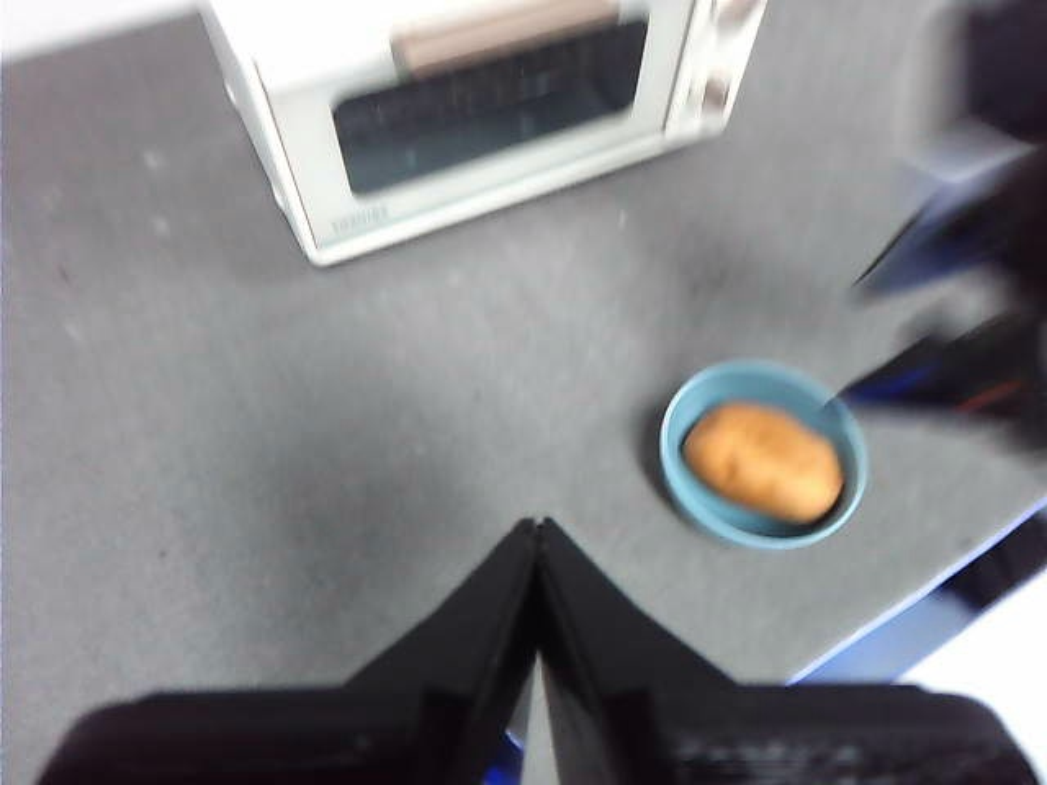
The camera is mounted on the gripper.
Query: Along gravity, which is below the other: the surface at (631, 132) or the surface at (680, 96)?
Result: The surface at (631, 132)
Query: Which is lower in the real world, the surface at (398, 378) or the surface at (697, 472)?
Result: The surface at (398, 378)
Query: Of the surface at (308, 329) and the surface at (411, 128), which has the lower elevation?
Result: The surface at (308, 329)
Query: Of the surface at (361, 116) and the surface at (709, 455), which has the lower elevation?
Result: The surface at (709, 455)
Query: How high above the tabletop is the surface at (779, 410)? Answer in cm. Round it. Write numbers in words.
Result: Four centimetres
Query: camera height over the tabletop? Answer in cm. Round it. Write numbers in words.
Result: Forty-six centimetres
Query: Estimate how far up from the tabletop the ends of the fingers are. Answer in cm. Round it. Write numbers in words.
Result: Thirty-three centimetres
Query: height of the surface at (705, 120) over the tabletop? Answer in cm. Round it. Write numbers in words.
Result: Four centimetres
